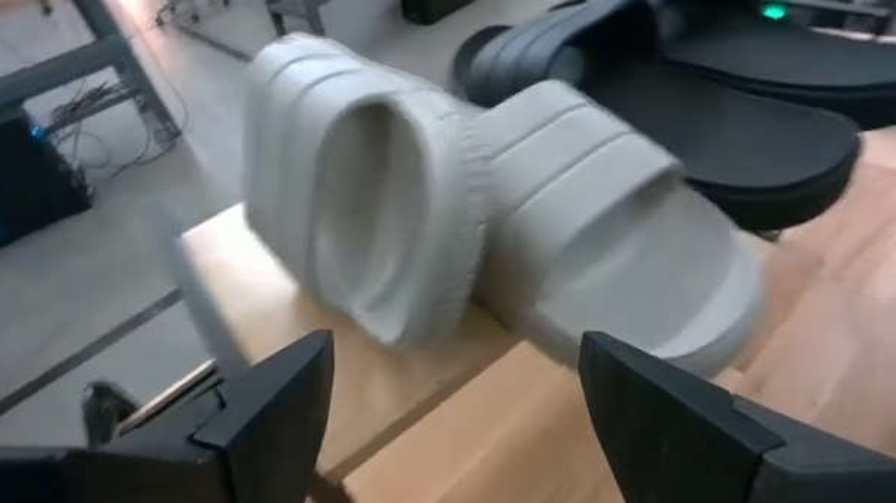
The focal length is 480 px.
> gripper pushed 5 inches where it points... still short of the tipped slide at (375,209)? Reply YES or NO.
NO
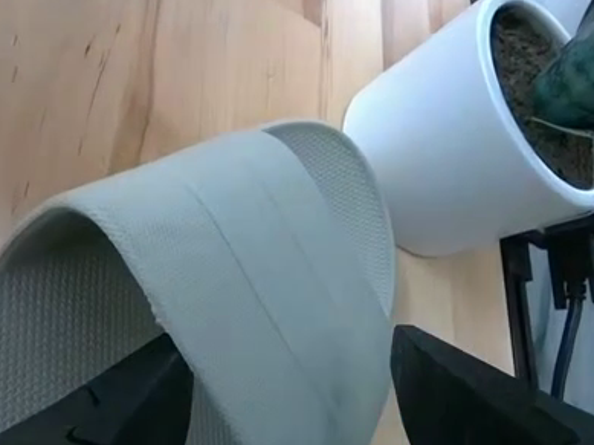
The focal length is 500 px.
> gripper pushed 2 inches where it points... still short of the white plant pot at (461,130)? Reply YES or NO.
YES
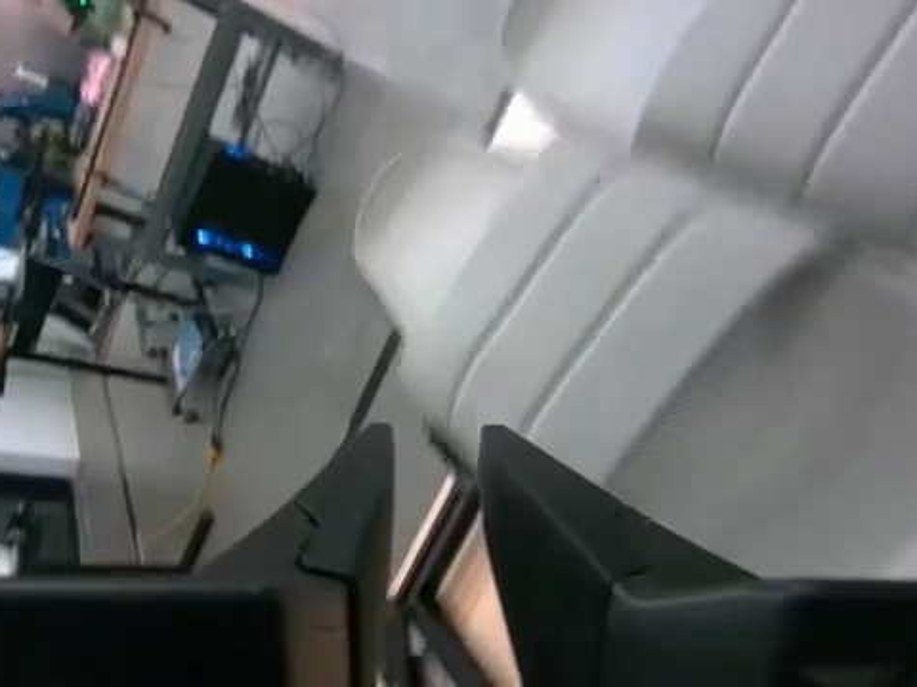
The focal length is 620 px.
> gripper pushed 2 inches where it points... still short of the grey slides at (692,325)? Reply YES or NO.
NO
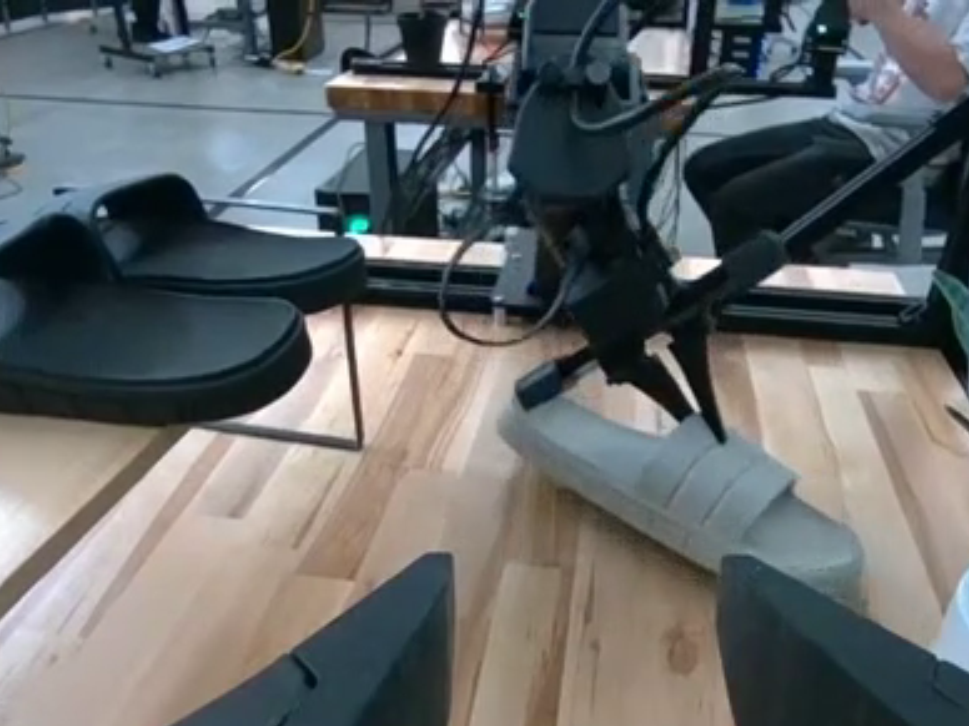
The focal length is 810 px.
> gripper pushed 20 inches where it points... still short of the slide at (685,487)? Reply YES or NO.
NO
